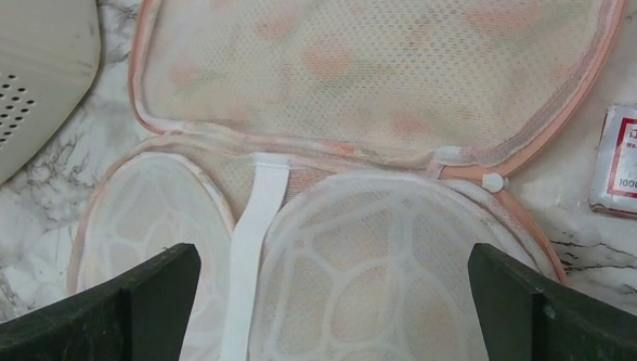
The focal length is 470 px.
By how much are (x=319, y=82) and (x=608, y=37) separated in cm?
12.7

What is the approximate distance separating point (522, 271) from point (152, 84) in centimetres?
29.0

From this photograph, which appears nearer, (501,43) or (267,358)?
(501,43)

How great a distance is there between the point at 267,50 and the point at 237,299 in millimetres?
133

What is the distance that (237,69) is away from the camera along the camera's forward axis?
0.896 ft

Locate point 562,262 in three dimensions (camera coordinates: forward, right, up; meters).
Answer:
(0.175, 0.095, -0.032)

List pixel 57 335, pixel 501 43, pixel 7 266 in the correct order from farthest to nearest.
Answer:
pixel 7 266
pixel 501 43
pixel 57 335

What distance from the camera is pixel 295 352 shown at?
236 millimetres

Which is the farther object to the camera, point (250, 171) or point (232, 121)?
point (232, 121)

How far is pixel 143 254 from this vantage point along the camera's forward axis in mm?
322

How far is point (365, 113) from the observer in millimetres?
221

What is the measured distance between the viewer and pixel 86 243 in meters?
0.335

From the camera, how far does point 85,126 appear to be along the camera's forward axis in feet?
1.331

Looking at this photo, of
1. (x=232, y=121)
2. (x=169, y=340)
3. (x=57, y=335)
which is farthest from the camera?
(x=232, y=121)

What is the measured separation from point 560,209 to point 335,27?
13.2 centimetres

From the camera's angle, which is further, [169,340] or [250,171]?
[250,171]

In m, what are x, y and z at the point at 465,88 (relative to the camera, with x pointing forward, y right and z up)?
(0.194, 0.062, 0.039)

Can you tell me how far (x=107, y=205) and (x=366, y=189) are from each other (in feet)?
0.639

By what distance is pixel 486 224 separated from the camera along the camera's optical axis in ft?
0.635

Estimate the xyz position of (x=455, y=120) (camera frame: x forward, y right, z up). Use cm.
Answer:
(19.3, 5.7, 2.5)

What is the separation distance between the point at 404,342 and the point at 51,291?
1.078ft

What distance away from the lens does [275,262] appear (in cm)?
23.5

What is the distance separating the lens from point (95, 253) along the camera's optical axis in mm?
332
